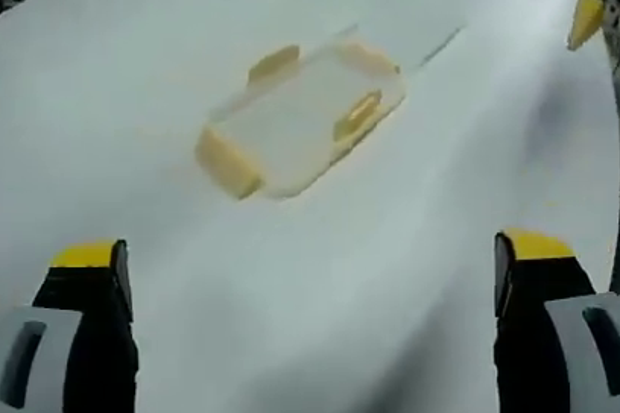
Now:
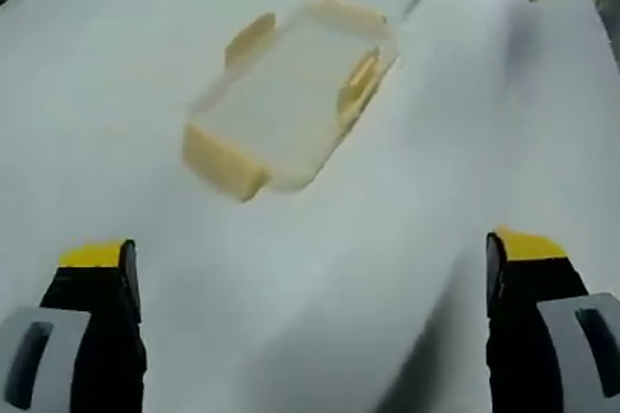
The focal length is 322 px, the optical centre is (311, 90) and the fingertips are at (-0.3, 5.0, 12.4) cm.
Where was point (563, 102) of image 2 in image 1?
[555, 163]
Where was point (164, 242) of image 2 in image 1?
[163, 228]
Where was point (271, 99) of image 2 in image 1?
[281, 119]
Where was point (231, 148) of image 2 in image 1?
[237, 154]
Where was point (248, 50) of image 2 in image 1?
[271, 74]
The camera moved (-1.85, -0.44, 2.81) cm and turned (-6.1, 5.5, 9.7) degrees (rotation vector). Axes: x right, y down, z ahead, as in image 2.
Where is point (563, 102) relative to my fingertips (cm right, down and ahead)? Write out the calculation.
In image 1: (555, 163)
Lens distortion: large, but it mostly cancels out here
Without the rotation = (555, 163) rotated by (6.1, -5.5, -9.7) degrees = (512, 88)
Shift in x = 512 - 563 = -51 px
Pixels from centre = 512 - 311 = 201 px
Depth = (focal length · move right - pixels from centre · move ahead) / shift = (322 · (-1.85) - 201 · 2.81) / (-51) = (-595.7 - 564.81) / (-51) = -1160.51 / (-51) = 22.8 cm
Right of the camera ≈ 23.0 cm
Down from the camera ≈ 1.1 cm
Offset = (right, down, depth) - fingertips = (23.0, 1.1, 22.8) - (-0.3, 5.0, 12.4) = (23.3, -3.9, 10.4) cm
If I closed now, would that point be between the fingertips? no
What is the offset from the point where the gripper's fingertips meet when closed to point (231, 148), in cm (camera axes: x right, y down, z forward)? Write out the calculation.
In image 1: (237, 154)
Lens distortion: small
Without the rotation = (237, 154) rotated by (6.1, -5.5, -9.7) degrees = (215, 134)
Shift in x = 215 - 231 = -16 px
Pixels from centre = 215 - 311 = -96 px
Depth = (focal length · move right - pixels from centre · move ahead) / shift = (322 · (-1.85) - (-96) · 2.81) / (-16) = (-595.7 - (-269.76)) / (-16) = -325.94 / (-16) = 20.4 cm
Right of the camera ≈ -5.2 cm
Down from the camera ≈ 3.8 cm
Offset = (right, down, depth) - fingertips = (-5.2, 3.8, 20.4) - (-0.3, 5.0, 12.4) = (-4.9, -1.2, 8.0) cm
If I closed now, would that point be between the fingertips? no
